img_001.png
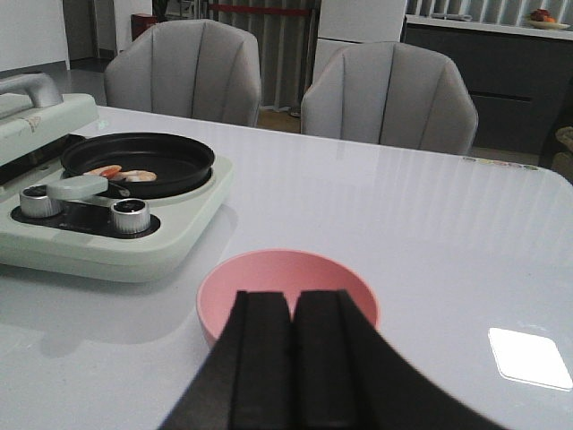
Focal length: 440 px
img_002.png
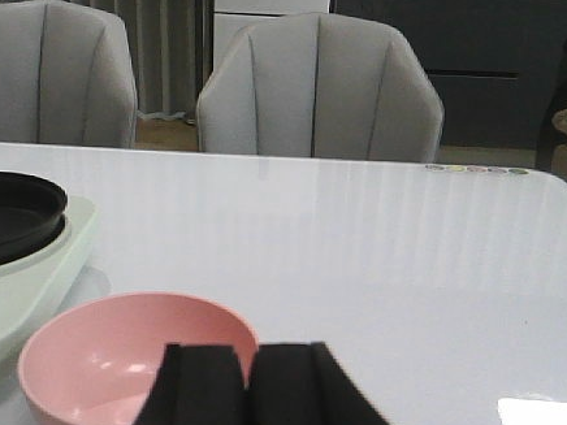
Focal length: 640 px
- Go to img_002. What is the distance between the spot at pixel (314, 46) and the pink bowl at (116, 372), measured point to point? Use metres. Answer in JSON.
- {"result_m": 1.069}
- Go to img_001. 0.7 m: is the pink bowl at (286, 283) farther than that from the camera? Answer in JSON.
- {"result": false}
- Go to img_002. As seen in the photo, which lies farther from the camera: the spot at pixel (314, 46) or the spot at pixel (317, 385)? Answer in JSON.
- {"result": "spot at pixel (314, 46)"}
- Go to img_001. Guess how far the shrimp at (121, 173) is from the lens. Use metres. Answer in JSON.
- {"result_m": 0.488}
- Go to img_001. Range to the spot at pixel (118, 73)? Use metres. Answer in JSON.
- {"result_m": 1.319}
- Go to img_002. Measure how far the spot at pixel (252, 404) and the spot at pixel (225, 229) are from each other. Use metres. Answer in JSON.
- {"result_m": 0.575}
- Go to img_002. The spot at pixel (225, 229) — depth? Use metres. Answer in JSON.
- {"result_m": 0.670}
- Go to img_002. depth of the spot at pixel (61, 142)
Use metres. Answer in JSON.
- {"result_m": 1.356}
